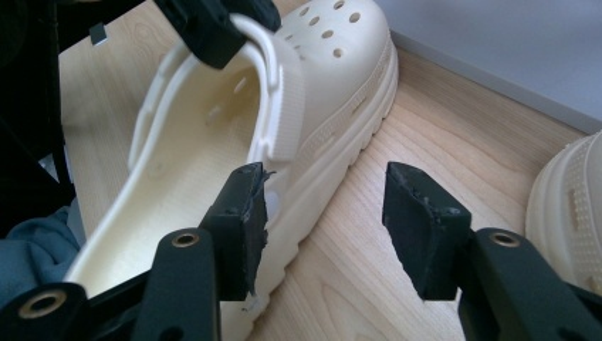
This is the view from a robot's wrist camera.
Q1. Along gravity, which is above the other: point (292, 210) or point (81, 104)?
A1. point (292, 210)

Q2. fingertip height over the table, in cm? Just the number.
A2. 8

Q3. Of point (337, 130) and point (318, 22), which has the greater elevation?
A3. point (318, 22)

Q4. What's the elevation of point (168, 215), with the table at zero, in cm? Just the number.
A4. 3

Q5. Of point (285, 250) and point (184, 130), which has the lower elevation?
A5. point (285, 250)

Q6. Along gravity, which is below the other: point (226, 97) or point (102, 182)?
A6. point (102, 182)

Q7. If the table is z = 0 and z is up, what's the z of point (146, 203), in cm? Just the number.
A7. 4

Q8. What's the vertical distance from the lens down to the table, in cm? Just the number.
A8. 18

